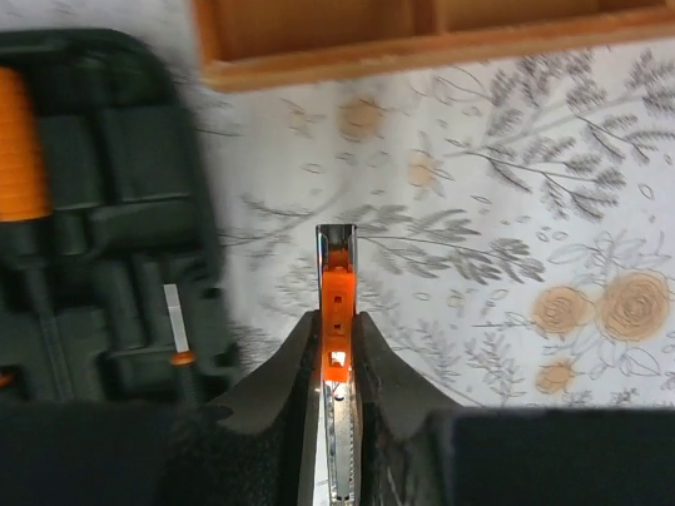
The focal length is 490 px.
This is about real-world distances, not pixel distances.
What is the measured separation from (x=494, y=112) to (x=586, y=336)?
12.9 cm

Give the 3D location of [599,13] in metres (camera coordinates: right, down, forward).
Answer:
(0.116, -0.106, 0.216)

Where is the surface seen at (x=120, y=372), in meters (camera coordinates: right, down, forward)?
(-0.105, 0.058, 0.235)

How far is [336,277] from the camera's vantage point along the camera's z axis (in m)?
0.135

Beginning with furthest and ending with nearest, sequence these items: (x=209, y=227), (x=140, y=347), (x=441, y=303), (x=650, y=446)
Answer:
(x=441, y=303) → (x=140, y=347) → (x=209, y=227) → (x=650, y=446)

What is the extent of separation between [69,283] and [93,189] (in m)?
0.049

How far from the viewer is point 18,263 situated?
213 millimetres

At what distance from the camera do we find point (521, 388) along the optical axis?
266 mm

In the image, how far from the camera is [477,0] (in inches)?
8.44

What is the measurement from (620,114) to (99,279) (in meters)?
0.254

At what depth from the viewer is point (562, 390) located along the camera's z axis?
0.267 meters

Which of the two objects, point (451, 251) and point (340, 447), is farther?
point (451, 251)

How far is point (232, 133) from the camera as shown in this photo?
0.228 meters

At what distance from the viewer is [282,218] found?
0.239 m

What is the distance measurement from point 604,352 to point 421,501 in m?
0.255

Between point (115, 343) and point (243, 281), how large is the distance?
6.5 cm

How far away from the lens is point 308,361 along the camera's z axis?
0.105 m

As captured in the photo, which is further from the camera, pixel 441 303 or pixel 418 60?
pixel 441 303

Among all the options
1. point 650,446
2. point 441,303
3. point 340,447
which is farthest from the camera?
point 441,303

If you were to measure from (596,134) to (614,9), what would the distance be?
0.054 metres

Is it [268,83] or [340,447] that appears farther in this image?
[268,83]

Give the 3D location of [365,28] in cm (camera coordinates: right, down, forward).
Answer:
(1.2, -9.8, 21.5)

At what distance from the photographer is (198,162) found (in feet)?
0.659
